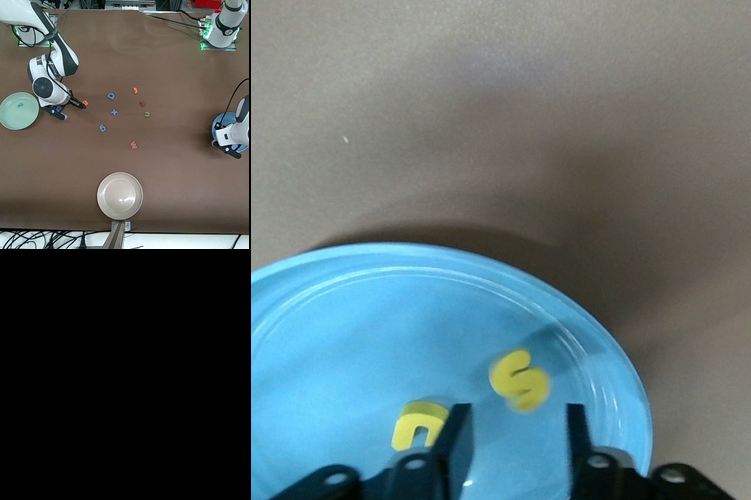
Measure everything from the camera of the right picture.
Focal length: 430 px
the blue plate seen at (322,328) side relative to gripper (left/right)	left
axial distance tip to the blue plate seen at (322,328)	0.005 m
